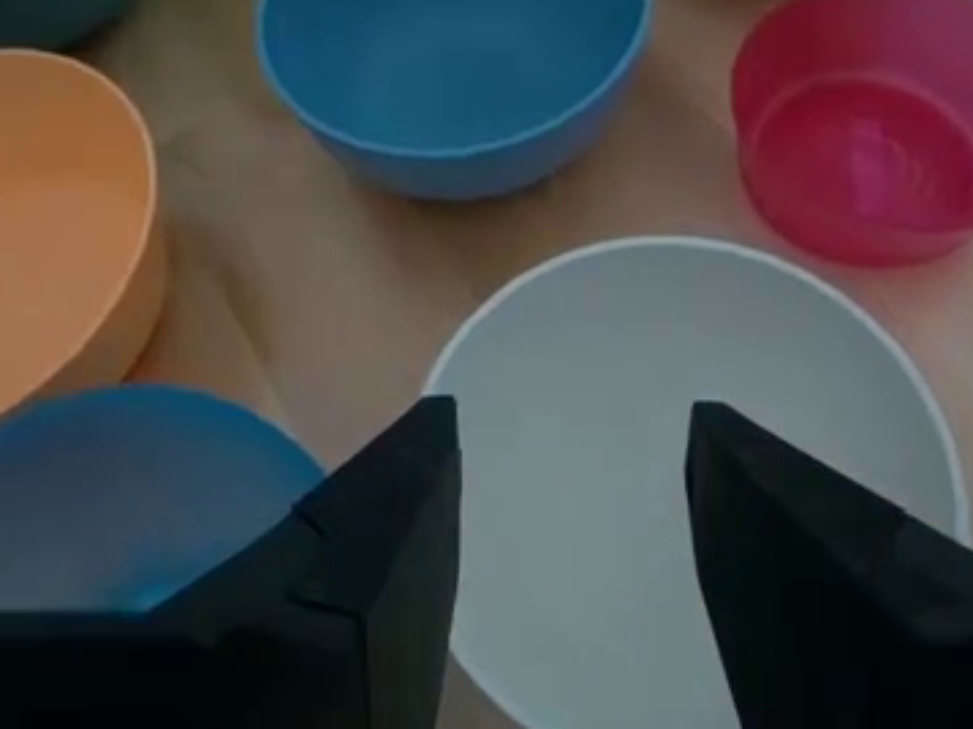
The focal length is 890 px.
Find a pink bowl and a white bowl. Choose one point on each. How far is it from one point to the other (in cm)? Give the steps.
Pink bowl: pixel (895, 85), depth ~ 37.6 cm
White bowl: pixel (653, 325), depth ~ 28.9 cm
Offset in the image plane ~ 15.5 cm
Depth offset = 37.6 - 28.9 = 8.7 cm
Distance = sqrt(offset in the image plane**2 + depth offset**2) = sqrt(15.5**2 + 8.7**2) = 17.8 cm
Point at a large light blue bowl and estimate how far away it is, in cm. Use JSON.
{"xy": [455, 9], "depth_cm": 39.8}
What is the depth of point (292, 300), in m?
0.365
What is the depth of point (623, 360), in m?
0.294
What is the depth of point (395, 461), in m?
0.087
